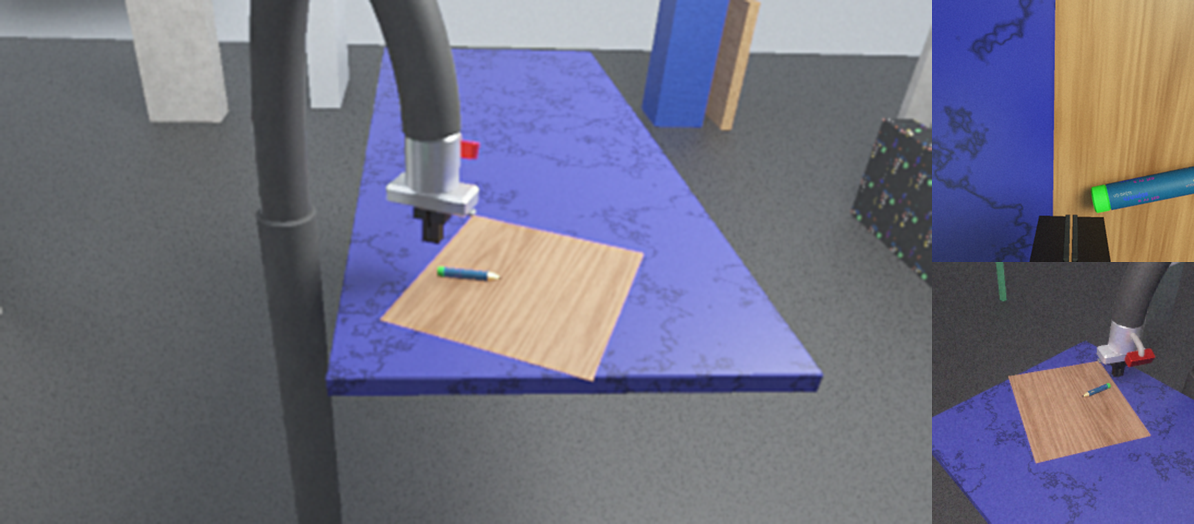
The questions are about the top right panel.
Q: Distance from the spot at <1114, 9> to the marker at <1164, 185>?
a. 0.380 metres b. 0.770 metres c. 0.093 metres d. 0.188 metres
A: c.
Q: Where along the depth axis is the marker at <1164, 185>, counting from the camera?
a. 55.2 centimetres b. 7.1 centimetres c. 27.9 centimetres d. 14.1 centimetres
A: d.
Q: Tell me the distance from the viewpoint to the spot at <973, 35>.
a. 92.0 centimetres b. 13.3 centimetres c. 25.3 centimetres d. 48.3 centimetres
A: b.
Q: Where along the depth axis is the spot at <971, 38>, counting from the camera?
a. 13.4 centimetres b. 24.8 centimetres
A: a.
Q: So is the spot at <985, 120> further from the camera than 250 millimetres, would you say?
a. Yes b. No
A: b.
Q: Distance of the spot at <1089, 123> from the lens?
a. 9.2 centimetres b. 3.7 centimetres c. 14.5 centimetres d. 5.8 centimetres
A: c.
